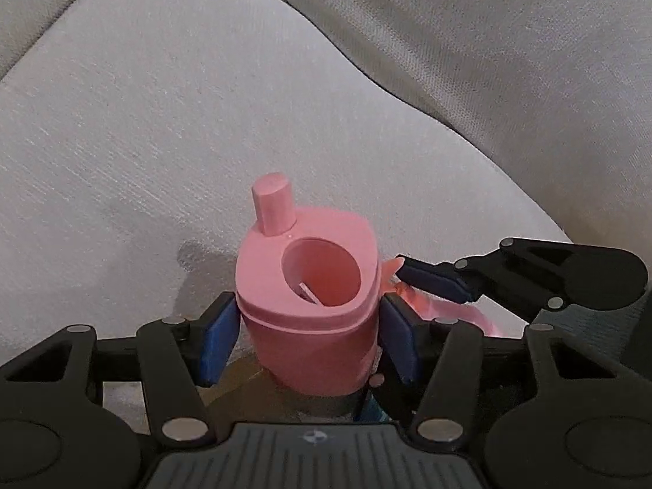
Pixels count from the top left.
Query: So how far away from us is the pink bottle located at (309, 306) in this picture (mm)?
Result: ~125 mm
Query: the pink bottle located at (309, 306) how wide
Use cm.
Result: ~4.6 cm
